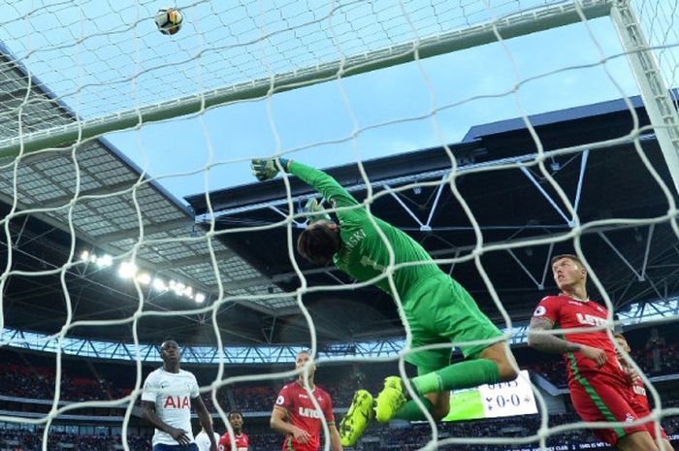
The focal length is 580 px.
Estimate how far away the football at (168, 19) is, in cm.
396.7
